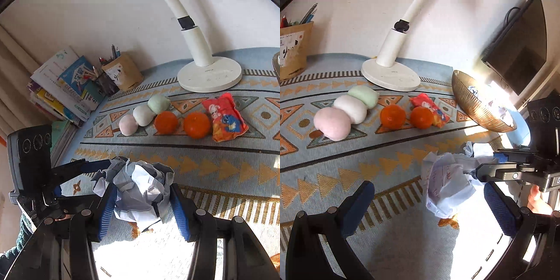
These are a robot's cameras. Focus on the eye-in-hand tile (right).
> Is it more than 7 cm from the camera to pixel <352, 137>? Answer yes or no.
yes
> Is it more than 20 cm from the camera to the crumpled paper ball located at <447, 183>? Answer yes or no.
no
> Is it more than 20 cm from the camera to the dango plush located at <343, 114>? Answer yes or no.
no
> Is it more than 10 cm from the camera to the gold ribbed bowl located at <471, 103>? Answer yes or no.
yes
> Is it more than 40 cm from the camera to pixel <389, 92>? Answer yes or no.
no
> Is it more than 30 cm from the camera to pixel <471, 215>? Answer yes or no.
no
> I want to know how far pixel <355, 188> is from the camera. [centimeters] Number only.
12.3
